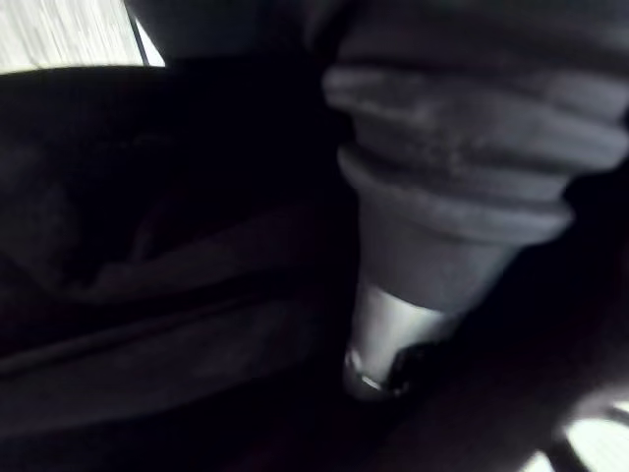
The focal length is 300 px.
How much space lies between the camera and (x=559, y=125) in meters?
0.100

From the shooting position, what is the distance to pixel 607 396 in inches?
4.13

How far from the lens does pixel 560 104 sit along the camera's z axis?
0.323ft

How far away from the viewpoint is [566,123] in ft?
0.327

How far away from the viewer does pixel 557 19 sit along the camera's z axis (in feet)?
0.290
